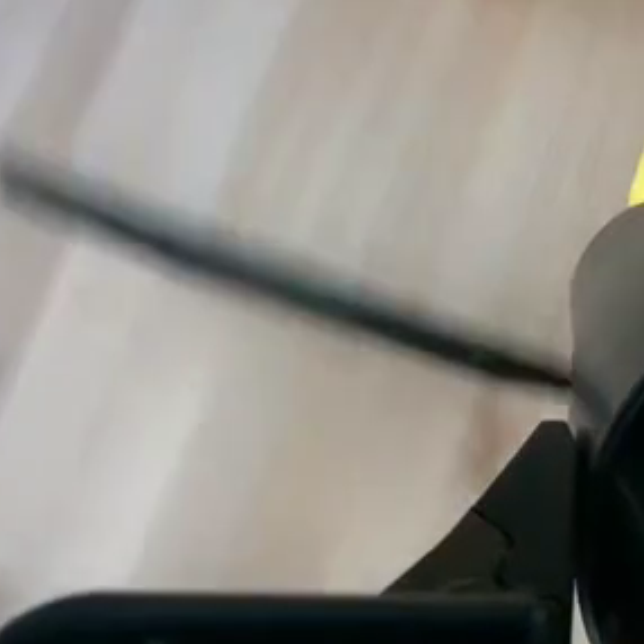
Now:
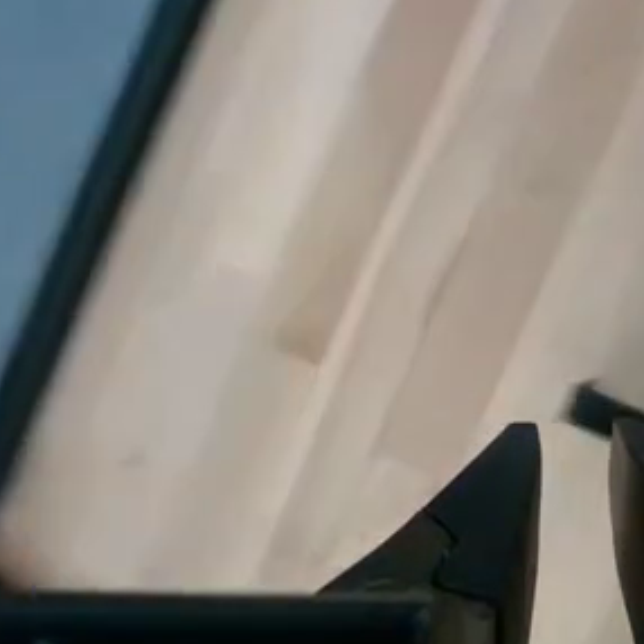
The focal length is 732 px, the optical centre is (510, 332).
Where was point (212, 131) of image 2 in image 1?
out of view
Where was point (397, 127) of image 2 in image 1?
out of view
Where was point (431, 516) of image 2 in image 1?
on the gripper
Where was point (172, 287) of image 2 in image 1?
out of view
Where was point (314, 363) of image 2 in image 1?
out of view
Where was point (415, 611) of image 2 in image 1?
on the gripper
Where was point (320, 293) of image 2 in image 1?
out of view
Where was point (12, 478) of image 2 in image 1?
out of view
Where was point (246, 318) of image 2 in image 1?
out of view
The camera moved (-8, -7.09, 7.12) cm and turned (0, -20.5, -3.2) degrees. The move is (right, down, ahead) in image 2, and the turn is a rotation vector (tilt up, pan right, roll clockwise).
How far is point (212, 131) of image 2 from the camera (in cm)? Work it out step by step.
Same point in image 1: out of view, so can't triangulate
Depth by eye ≈ 40.8 cm
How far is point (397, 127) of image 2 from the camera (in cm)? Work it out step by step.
Same point in image 1: out of view, so can't triangulate
Depth by eye ≈ 39.0 cm
